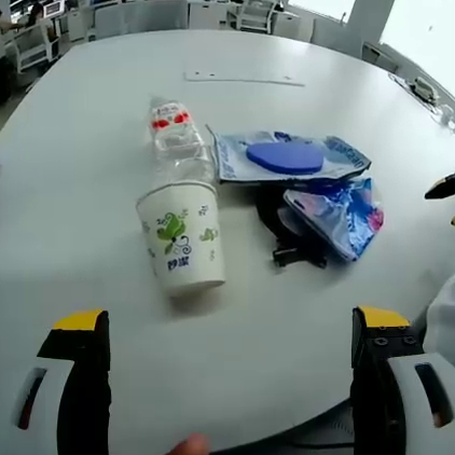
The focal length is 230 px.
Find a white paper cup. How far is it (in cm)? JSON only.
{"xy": [179, 217], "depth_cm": 16.9}
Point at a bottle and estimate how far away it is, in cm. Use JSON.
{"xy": [182, 152], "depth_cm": 23.2}
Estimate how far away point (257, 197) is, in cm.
25.9
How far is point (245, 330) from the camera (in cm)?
18.3
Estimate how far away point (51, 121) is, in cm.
30.8
